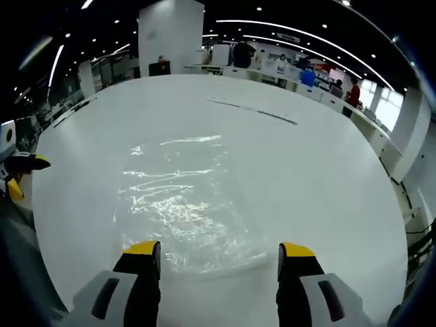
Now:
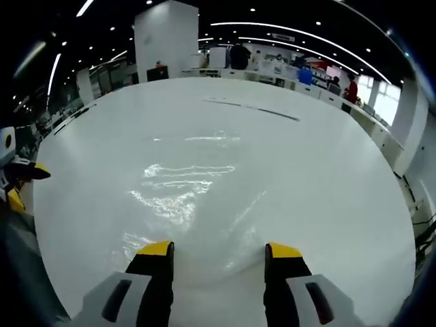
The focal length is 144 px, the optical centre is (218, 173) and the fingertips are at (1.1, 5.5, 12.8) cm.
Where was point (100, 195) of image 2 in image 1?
[100, 191]
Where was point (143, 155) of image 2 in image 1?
[142, 153]
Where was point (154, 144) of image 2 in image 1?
[153, 142]
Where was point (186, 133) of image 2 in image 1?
[185, 132]
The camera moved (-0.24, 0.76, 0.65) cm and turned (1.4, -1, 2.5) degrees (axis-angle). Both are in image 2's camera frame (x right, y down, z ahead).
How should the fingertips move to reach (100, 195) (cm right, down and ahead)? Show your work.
Same point in image 1: (100, 191)
Lens distortion: too large to triangulate
Depth ~ 15.4 cm
Right of the camera ~ -17.1 cm
Down from the camera ~ 3.1 cm
From the fingertips = (right, down, depth) - fingertips = (-17.1, 3.1, 15.4) - (1.1, 5.5, 12.8) = (-18.2, -2.4, 2.6) cm
Is that point where the fingertips would close? no
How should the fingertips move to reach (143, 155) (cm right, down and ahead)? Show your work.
Same point in image 1: (142, 153)
Lens distortion: too large to triangulate
Depth ~ 21.5 cm
Right of the camera ~ -12.6 cm
Down from the camera ~ -3.1 cm
From the fingertips = (right, down, depth) - fingertips = (-12.6, -3.1, 21.5) - (1.1, 5.5, 12.8) = (-13.7, -8.6, 8.7) cm
Is that point where the fingertips would close? no
